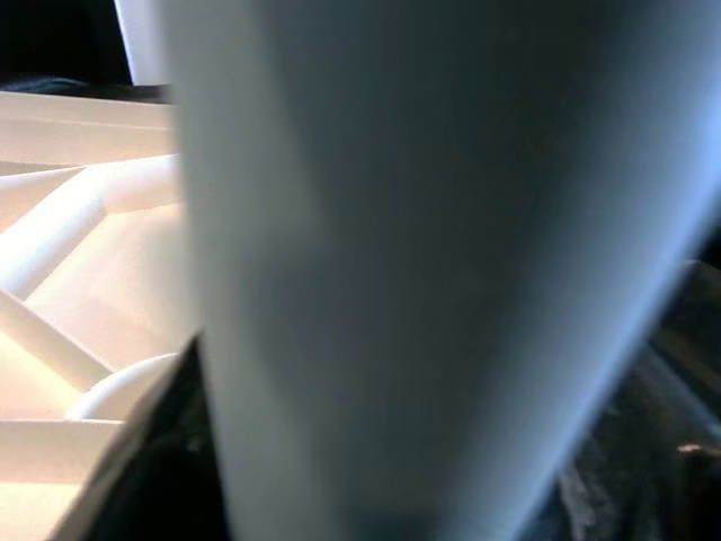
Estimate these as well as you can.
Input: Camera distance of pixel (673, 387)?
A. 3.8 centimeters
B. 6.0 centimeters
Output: B
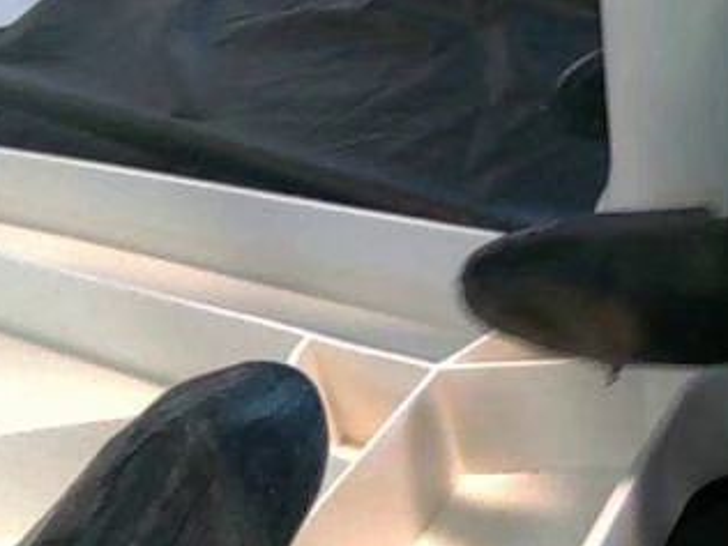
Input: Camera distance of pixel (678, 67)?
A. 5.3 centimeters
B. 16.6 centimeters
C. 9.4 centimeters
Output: B
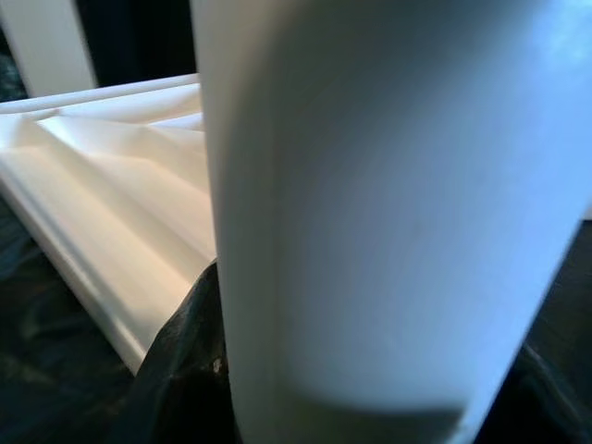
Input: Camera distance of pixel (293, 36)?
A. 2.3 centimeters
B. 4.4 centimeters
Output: B
